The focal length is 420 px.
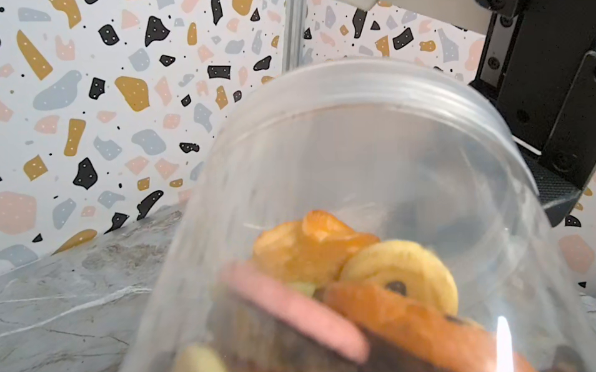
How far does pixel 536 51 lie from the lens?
0.15 m

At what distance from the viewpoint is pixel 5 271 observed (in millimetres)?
621

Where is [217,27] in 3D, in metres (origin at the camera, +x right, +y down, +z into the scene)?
(-0.134, -0.256, 0.728)

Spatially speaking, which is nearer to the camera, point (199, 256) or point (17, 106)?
point (199, 256)

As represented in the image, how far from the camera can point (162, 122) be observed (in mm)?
720

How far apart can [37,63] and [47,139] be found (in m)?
0.09

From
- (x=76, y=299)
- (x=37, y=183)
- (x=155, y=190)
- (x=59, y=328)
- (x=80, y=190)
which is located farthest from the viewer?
(x=155, y=190)

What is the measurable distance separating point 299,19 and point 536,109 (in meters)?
0.74

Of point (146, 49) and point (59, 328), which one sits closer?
point (59, 328)

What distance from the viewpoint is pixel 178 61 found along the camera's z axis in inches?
27.61

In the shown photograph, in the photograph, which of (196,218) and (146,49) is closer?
(196,218)

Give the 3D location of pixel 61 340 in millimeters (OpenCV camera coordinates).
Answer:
(-235, 143, 501)

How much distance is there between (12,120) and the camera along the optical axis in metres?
0.57

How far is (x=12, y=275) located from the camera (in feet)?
1.92

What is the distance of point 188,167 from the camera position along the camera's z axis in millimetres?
790

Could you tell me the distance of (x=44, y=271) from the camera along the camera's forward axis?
59.2cm

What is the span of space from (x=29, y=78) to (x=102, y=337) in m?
0.30

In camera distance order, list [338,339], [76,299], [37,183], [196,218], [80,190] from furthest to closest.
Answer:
1. [80,190]
2. [37,183]
3. [76,299]
4. [196,218]
5. [338,339]

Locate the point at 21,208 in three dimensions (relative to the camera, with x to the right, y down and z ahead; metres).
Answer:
(-0.344, 0.020, 0.613)

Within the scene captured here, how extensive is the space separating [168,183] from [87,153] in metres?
0.15

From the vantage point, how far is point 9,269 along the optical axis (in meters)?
0.63

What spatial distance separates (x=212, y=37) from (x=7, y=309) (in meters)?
0.44

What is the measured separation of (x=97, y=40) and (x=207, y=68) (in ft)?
0.60
